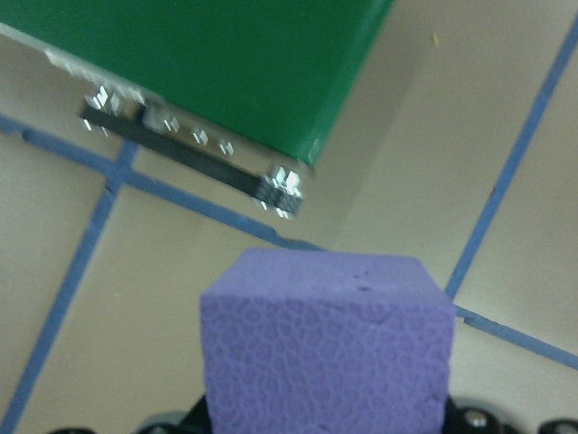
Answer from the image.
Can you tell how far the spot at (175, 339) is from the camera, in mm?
301
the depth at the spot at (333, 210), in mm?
301
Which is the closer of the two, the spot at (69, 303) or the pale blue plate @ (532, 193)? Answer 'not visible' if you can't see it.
not visible
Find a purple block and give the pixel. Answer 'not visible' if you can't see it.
(328, 355)
